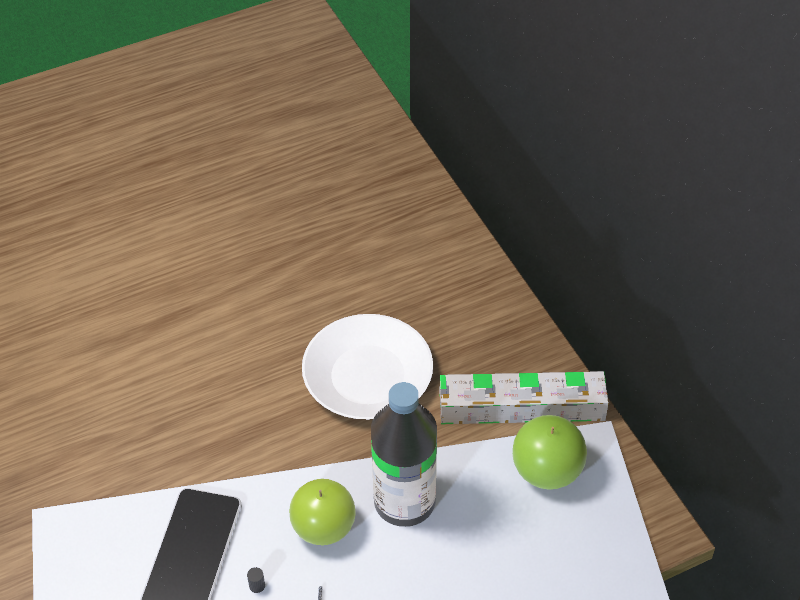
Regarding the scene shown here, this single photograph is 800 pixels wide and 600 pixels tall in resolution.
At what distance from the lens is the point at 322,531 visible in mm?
1495

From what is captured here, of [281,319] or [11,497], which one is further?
[281,319]

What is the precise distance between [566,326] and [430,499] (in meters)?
0.67

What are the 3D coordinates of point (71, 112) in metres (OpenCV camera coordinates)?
(-0.453, -0.259, 1.973)

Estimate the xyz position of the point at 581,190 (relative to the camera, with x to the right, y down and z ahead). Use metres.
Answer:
(0.244, -0.147, 1.922)

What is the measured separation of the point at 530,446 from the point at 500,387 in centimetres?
11.0

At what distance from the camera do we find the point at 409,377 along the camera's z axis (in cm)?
167.3

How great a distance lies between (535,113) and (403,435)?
690 mm

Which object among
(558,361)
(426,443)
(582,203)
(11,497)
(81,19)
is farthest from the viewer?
(81,19)

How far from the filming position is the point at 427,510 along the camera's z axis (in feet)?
5.07

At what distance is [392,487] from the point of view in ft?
4.90

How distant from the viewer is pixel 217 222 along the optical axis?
6.039ft

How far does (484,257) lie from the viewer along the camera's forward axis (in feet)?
5.90

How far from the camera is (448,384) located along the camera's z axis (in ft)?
5.34

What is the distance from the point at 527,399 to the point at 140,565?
463 millimetres

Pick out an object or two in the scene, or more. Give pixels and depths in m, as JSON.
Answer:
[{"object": "box", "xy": [522, 397], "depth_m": 1.617}, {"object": "bottle", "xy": [404, 458], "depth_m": 1.447}]

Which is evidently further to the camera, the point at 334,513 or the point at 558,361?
the point at 558,361

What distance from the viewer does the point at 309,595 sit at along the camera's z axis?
4.923 feet
